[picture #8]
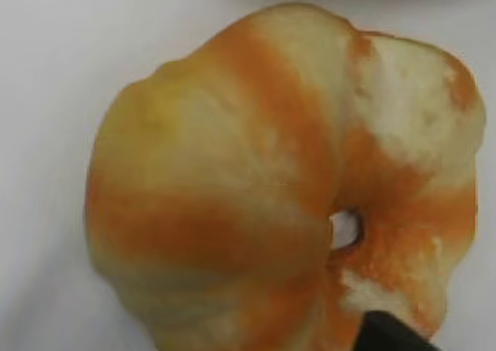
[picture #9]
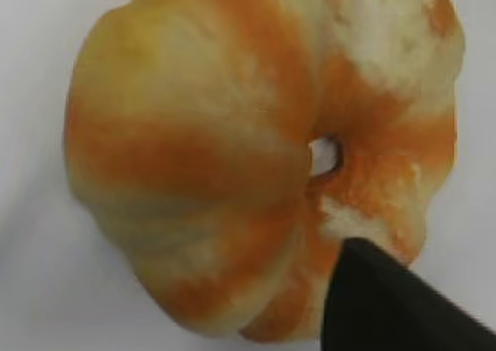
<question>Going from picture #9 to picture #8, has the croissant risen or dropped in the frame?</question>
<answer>dropped</answer>
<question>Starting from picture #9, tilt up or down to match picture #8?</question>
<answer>up</answer>
